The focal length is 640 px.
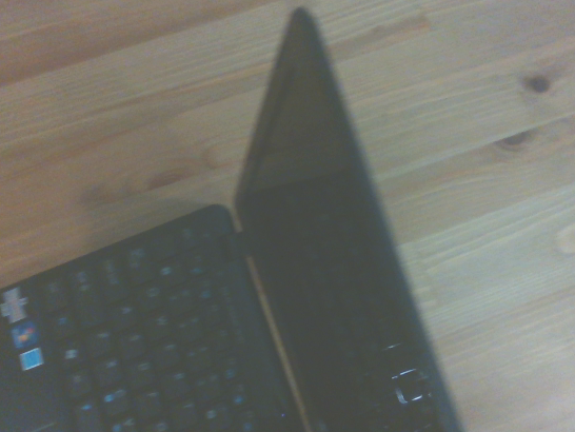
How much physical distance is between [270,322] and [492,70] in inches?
9.64

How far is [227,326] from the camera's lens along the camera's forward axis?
1.255 feet

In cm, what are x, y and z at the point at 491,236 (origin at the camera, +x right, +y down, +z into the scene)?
(13.9, 1.4, 43.2)

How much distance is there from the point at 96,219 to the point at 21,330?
0.085 m

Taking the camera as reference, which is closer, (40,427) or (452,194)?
(40,427)

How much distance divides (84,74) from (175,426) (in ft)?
0.815

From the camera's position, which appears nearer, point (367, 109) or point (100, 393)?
point (100, 393)

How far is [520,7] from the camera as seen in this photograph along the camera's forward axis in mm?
479

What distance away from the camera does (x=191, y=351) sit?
0.379m

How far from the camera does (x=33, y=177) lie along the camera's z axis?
431 millimetres

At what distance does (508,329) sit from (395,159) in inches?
5.38

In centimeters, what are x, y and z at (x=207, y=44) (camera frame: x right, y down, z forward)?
(-5.7, -12.3, 46.3)

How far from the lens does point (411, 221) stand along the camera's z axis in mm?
434

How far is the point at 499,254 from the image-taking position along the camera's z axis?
0.429 m

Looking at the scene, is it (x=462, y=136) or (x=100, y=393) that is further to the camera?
(x=462, y=136)

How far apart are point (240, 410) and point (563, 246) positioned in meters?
0.242

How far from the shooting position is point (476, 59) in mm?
468

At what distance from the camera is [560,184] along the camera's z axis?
44.4 cm

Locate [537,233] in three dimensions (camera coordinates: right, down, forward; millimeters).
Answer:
(170, 12, 434)

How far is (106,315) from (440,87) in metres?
0.277

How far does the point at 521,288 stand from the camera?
423 millimetres
